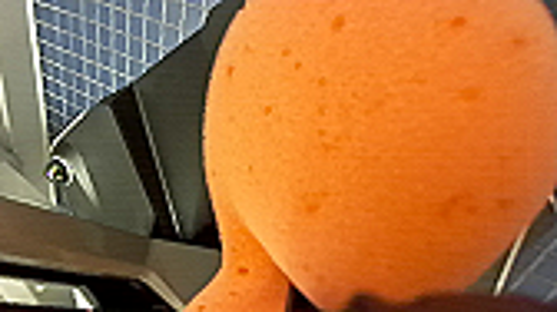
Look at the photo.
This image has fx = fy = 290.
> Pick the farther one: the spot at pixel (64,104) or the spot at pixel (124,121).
spot at pixel (64,104)
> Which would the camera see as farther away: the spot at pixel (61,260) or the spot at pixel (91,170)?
spot at pixel (91,170)
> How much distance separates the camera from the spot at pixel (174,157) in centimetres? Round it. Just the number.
42
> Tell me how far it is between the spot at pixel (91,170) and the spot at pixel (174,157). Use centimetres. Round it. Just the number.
16
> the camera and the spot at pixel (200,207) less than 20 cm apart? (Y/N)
N
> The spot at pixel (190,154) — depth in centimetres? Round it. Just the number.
40
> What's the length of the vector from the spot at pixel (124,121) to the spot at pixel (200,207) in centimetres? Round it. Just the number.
17
